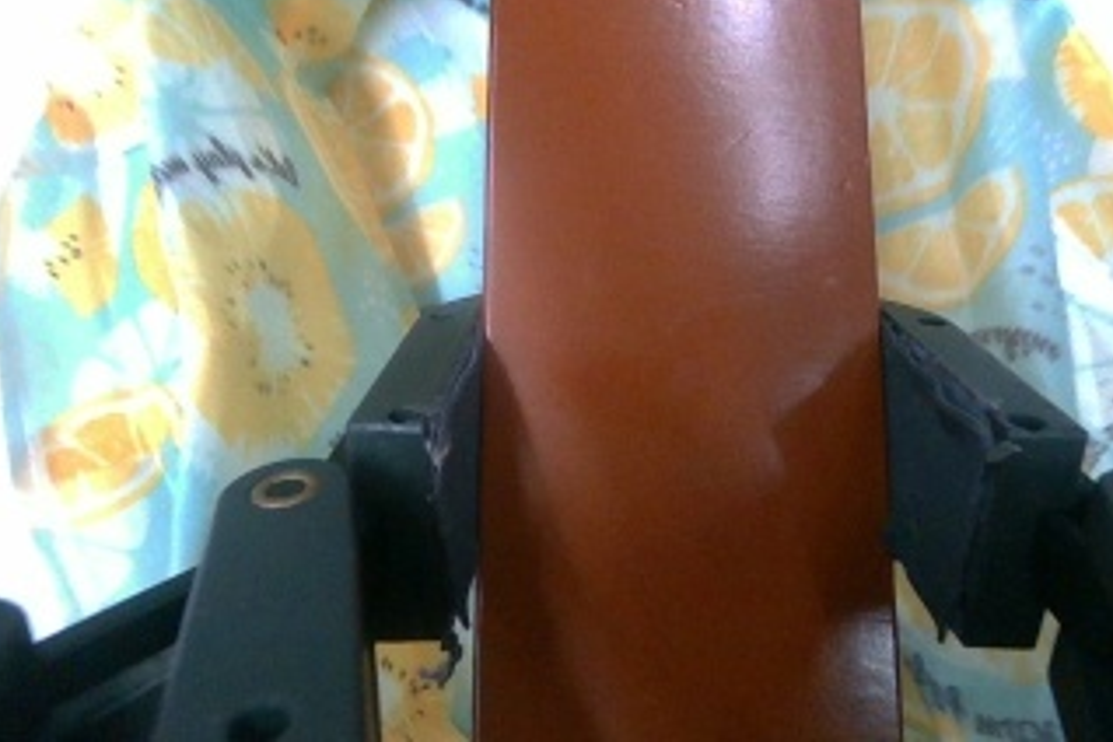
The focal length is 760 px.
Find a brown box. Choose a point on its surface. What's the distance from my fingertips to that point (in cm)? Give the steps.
Where the fingertips would meet: pixel (661, 366), depth ≈ 11.2 cm
Brown box: pixel (684, 323), depth ≈ 9.0 cm
Ahead = object depth - fingertip depth = 9.0 - 11.2 = -2.2 cm
Right of the fingertips ≈ 0.1 cm
Down from the fingertips ≈ -0.6 cm
Total distance = sqrt(ahead^2 + right^2 + down^2) = sqrt((-2.2)^2 + 0.1^2 + (-0.6)^2) = 2.3 cm
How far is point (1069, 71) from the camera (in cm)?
19.7
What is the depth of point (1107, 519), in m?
0.06
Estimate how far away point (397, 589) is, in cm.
7.4
